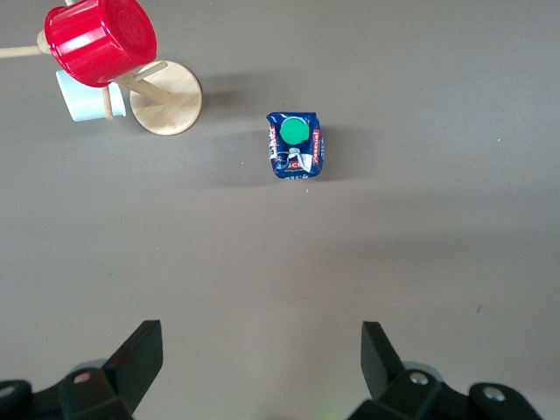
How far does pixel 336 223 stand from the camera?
0.617 m

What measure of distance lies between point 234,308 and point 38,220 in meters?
0.410

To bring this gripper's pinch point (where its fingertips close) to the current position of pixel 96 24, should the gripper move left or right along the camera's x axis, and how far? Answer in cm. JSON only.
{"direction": "left", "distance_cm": 14.7}

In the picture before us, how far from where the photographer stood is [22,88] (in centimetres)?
60.1

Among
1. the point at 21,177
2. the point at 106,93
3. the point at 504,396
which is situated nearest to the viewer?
the point at 504,396

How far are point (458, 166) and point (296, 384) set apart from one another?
51.3 cm

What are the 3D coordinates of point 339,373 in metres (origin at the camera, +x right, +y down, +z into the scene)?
(0.112, 0.313, 0.662)

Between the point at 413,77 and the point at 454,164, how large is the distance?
0.166m

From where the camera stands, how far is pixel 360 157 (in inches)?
23.50

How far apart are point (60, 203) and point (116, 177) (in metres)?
0.122

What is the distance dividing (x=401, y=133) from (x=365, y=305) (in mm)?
321

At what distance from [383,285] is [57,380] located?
0.685 m

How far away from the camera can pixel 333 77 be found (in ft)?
1.897

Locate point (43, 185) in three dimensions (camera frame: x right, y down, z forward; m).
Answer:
(-0.447, -0.052, 0.628)

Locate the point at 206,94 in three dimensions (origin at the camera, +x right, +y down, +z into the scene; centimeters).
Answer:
(-13.3, -20.9, 59.1)

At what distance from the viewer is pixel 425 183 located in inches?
23.56

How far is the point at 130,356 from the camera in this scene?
0.121 metres

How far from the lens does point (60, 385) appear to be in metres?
0.102

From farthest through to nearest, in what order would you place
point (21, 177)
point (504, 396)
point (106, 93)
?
point (21, 177) > point (106, 93) > point (504, 396)

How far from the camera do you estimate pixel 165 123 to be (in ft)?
1.945

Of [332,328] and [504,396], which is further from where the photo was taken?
[332,328]

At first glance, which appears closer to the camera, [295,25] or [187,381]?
[295,25]

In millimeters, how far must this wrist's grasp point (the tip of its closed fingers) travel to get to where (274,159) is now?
288

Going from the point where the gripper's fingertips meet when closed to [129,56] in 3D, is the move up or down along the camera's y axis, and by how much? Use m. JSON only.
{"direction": "up", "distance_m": 0.205}

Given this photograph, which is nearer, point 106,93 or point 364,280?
point 106,93

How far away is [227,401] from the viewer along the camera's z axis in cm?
68.1

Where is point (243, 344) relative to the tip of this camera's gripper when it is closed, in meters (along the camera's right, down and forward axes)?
(-0.066, 0.193, 0.497)
